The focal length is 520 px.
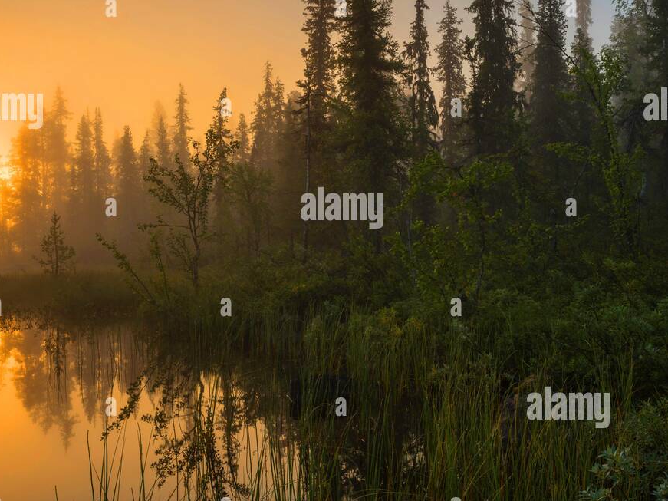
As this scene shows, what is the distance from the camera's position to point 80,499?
623cm

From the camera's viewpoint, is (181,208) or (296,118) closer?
(181,208)

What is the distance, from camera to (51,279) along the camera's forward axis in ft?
83.4

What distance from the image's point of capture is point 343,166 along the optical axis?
23103 millimetres

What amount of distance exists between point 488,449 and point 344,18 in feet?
65.9

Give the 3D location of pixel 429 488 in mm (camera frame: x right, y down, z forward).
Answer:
(915, 2261, 4936)

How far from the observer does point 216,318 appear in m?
15.6

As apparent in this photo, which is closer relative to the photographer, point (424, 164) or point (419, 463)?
point (419, 463)

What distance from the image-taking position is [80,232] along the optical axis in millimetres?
60298

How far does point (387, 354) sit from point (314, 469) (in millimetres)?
4044

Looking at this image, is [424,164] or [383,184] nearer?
[424,164]

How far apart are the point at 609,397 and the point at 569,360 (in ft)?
8.18

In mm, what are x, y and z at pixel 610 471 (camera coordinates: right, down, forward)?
(2302, 1833, 4282)

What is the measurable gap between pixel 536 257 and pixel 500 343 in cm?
708

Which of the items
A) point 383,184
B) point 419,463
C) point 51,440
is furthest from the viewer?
point 383,184

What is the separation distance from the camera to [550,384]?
26.1 ft

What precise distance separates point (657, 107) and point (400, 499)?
25499 mm

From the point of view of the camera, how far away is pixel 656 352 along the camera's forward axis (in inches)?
299

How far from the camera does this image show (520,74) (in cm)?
4219

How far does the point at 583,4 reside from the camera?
59.4 m

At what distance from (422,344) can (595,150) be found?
306 inches

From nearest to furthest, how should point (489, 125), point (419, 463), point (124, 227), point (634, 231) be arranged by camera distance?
point (419, 463) → point (634, 231) → point (489, 125) → point (124, 227)

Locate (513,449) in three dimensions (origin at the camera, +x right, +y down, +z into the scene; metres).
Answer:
(1.85, 2.05, 5.32)
